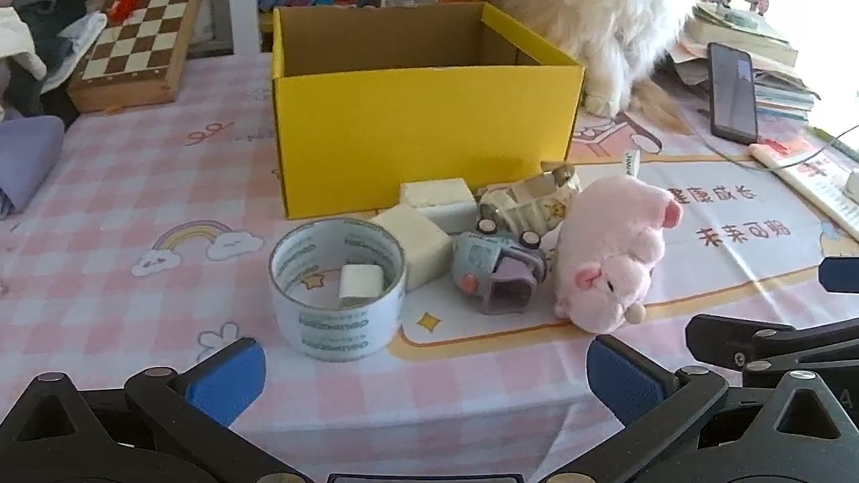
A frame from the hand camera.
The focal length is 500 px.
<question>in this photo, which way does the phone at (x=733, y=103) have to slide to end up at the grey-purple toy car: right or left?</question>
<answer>Left</answer>
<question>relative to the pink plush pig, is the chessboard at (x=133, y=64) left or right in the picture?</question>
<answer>Left</answer>
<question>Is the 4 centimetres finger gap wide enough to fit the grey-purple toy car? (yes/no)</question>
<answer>No</answer>
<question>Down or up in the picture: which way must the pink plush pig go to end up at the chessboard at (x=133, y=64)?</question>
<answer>Up</answer>
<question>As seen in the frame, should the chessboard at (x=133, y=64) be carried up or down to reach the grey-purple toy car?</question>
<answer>Down</answer>
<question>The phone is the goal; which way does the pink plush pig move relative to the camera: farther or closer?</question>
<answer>Farther</answer>
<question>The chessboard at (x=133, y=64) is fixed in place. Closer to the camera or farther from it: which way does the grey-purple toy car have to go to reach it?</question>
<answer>Farther</answer>
